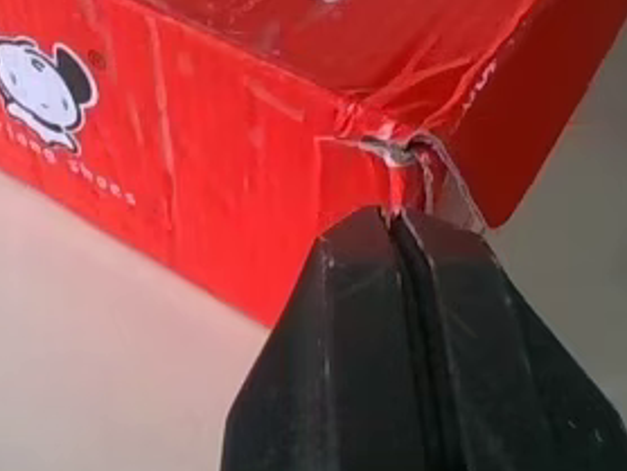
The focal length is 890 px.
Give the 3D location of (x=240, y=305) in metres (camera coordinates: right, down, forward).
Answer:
(-0.016, 0.015, 0.195)

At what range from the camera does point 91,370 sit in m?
0.187

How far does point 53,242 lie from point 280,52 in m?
0.089

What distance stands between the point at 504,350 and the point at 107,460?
0.125m

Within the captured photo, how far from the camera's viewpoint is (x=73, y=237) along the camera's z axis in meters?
0.208

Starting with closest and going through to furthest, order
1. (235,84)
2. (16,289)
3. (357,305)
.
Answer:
(357,305)
(235,84)
(16,289)

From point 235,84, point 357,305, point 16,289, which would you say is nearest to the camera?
point 357,305

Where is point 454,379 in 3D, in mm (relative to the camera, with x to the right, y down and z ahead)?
(10, 11, 67)

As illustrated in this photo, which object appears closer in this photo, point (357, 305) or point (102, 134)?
point (357, 305)

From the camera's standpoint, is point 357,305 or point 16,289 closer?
point 357,305

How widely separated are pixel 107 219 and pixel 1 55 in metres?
0.043

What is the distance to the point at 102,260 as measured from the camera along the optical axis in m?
0.205

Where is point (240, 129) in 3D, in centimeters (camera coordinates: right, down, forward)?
(-1.3, -1.9, 15.9)

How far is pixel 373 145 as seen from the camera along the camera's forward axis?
137mm

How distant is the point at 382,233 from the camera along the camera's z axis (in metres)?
0.093

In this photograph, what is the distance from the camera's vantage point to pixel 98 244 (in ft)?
0.680

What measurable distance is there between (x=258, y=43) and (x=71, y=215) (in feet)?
0.283

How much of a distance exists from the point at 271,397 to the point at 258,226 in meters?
0.103

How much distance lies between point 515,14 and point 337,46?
0.102 feet

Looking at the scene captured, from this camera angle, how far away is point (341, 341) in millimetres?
70

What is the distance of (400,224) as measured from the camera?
9.8 centimetres

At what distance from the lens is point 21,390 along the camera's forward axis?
184 mm

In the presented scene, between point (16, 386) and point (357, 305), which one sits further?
point (16, 386)
